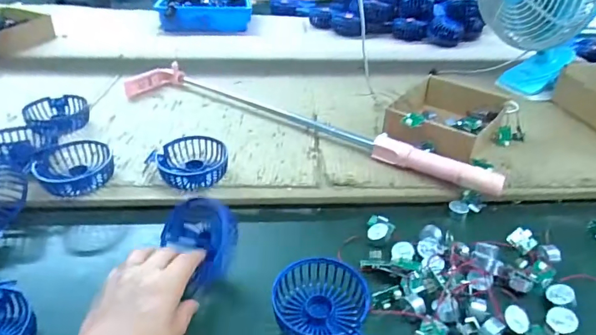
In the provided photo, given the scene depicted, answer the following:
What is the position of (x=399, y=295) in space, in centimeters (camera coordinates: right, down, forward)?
(10.0, 12.7, 40.6)

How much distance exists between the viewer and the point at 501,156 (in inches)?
23.27

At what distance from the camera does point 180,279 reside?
0.361 meters

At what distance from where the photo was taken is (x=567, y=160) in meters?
0.564

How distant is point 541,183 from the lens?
0.542m

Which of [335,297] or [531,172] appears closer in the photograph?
[335,297]

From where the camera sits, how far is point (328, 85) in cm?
80.4

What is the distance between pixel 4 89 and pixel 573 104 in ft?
3.428

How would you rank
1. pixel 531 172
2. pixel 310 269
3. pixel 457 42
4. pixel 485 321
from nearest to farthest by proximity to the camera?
pixel 485 321
pixel 310 269
pixel 531 172
pixel 457 42

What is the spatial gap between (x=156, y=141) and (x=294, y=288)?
33.0cm

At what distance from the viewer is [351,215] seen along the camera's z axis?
1.692ft

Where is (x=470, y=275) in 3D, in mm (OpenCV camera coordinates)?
(179, 112, 428)

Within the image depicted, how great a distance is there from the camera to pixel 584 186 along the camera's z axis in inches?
20.95

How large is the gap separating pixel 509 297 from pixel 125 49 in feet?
3.353

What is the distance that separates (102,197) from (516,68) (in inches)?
29.63

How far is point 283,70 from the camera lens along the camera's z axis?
87.2cm

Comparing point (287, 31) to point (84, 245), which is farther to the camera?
point (287, 31)

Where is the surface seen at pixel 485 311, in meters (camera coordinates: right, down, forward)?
(0.174, 0.134, 0.381)

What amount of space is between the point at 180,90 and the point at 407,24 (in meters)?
0.624

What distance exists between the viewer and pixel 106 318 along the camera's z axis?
1.041 ft

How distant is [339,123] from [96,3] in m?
1.006

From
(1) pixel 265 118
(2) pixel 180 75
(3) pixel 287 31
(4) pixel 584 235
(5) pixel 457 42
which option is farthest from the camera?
(3) pixel 287 31
